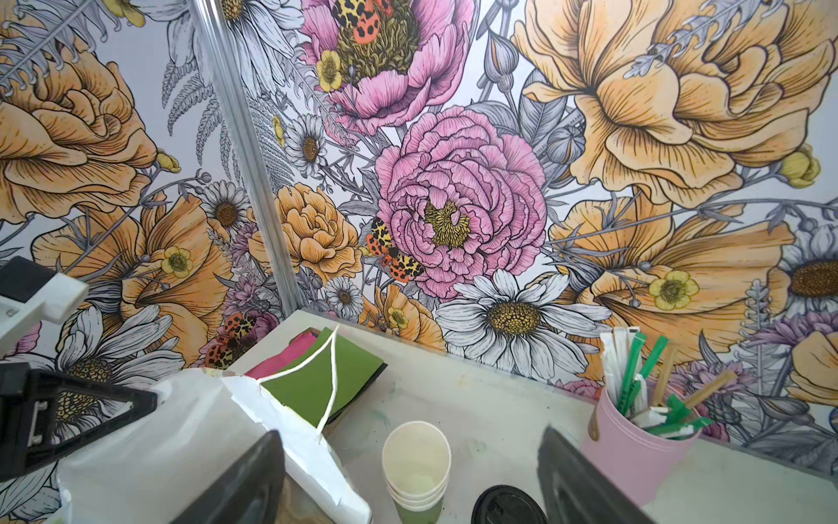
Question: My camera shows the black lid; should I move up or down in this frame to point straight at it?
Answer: down

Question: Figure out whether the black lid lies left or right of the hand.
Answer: right

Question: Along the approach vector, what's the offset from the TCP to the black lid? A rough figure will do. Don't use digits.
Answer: thirteen centimetres

